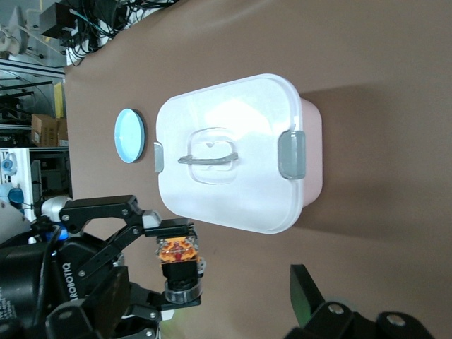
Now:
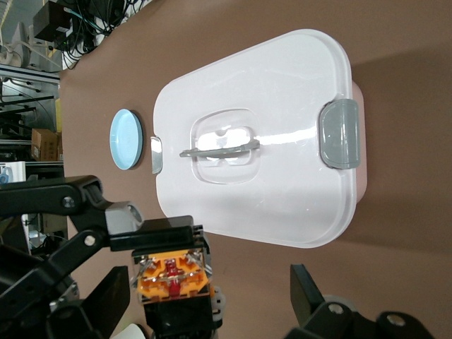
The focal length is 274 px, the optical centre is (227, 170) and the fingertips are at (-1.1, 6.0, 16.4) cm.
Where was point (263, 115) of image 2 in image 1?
[241, 135]
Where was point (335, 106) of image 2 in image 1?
[288, 135]
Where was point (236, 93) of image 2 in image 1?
[221, 115]
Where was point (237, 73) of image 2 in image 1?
[222, 100]
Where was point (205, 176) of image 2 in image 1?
[197, 177]
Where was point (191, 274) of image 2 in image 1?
[187, 249]
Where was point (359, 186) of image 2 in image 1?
[313, 188]
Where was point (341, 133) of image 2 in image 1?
[292, 154]
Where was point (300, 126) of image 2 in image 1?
[266, 146]
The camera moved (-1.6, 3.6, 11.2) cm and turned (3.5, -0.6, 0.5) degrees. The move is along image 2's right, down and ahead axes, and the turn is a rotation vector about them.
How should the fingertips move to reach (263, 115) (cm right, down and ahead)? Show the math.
In image 1: (241, 135)
Lens distortion: small
Corrected for the turn = (241, 135) rotated by (-3.5, 0.6, -0.5) degrees = (244, 152)
Parallax in y = 152 - 115 = 37 px
Pixels from centre = 152 - 170 = -18 px
Depth = (focal length × move down - pixels from centre × move ahead) / parallax = (274 × 3.6 - (-18) × 11.2) / 37 = (986.4 - (-201.6)) / 37 = 1188 / 37 = 32.1 cm
Right of the camera = (x - centre x) × depth / focal length = (263 - 227) × 32.1 / 274 = 4.2 cm
Down from the camera = (y - centre y) × depth / focal length = (115 - 170) × 32.1 / 274 = -6.4 cm
Offset = (right, down, depth) - fingertips = (4.2, -6.4, 32.1) - (-1.1, 6.0, 16.4) = (5.3, -12.4, 15.7) cm
Would the fingertips close on that exact spot? no
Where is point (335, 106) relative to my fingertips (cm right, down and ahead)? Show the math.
In image 1: (288, 135)
Lens distortion: small
Corrected for the turn = (288, 135) rotated by (-3.5, 0.6, -0.5) degrees = (290, 151)
Parallax in x = 290 - 335 = -45 px
Pixels from centre = 290 - 227 = 63 px
Depth = (focal length × move right - pixels from centre × move ahead) / parallax = (274 × (-1.6) - 63 × 11.2) / (-45) = (-438.4 - 705.6) / (-45) = -1144 / (-45) = 25.4 cm
Right of the camera = (x - centre x) × depth / focal length = (335 - 227) × 25.4 / 274 = 10.0 cm
Down from the camera = (y - centre y) × depth / focal length = (106 - 170) × 25.4 / 274 = -5.9 cm
Offset = (right, down, depth) - fingertips = (10.0, -5.9, 25.4) - (-1.1, 6.0, 16.4) = (11.1, -11.9, 9.0) cm
Would the fingertips close on that exact spot? no
